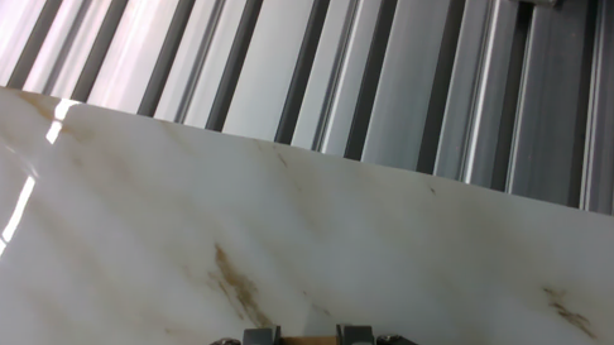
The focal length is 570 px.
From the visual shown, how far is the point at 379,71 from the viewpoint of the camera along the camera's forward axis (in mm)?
324

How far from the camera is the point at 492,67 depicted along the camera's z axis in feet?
1.056

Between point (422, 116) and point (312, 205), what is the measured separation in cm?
7.9

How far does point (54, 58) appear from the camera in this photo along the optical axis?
33.4 cm

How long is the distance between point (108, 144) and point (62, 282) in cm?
7.5

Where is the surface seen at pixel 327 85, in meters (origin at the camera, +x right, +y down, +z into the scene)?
(0.012, -0.049, 0.321)

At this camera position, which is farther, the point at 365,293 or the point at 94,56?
the point at 94,56

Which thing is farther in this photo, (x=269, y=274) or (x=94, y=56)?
(x=94, y=56)

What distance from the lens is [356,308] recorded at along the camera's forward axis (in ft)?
0.907

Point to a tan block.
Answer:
(305, 341)

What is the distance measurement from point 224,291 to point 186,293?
0.061 ft

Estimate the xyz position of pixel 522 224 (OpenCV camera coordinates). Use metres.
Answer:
(0.109, 0.026, 0.288)

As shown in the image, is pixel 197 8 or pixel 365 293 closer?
pixel 365 293

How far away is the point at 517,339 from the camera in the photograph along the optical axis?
0.269 meters

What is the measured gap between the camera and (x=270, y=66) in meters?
0.327

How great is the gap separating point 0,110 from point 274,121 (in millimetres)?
152

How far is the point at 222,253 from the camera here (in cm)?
28.8

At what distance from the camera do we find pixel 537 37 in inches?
12.91
